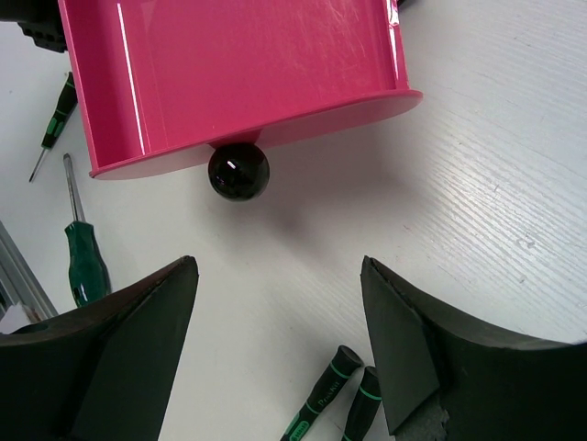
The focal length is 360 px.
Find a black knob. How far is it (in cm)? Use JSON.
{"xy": [237, 165], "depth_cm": 16.7}
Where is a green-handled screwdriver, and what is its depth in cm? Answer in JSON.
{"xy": [88, 275], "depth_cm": 35.1}
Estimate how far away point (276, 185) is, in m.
0.300
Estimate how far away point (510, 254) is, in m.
0.223
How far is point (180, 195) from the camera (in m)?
0.343
